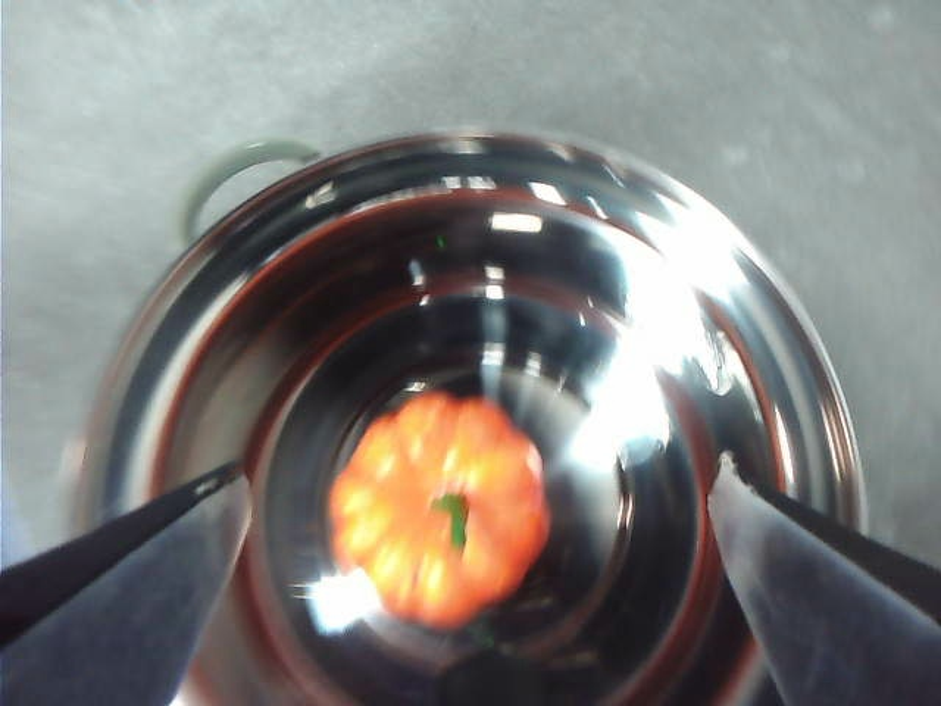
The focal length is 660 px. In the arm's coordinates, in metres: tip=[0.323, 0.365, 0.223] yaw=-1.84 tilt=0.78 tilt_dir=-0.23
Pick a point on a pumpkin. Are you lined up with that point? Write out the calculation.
Pumpkin: at (438, 506)
Going straight down, the gripper lands at: (490, 541)
Offset right in the picture ≈ -0.017 m
Offset up in the picture ≈ 0.011 m
Picture right, in the arm's axes = (cos(yaw), sin(yaw)) = (cos(-1.84), sin(-1.84)) = (-0.266, -0.964)
Picture up, in the arm's axes = (-sin(yaw), cos(yaw)) = (0.964, -0.266)
Move = offset right * picture right + offset up * picture up = -0.017 * (-0.266, -0.964) + 0.011 * (0.964, -0.266) = (0.015, 0.013) m
New position = tip + move = (0.323, 0.365) + (0.015, 0.013) = (0.338, 0.378) m
Length of the move = sqrt(0.015^2 + 0.013^2) = 0.01985 m
Lined up (within 0.02 m)? 0.01985 < 0.02, so yes
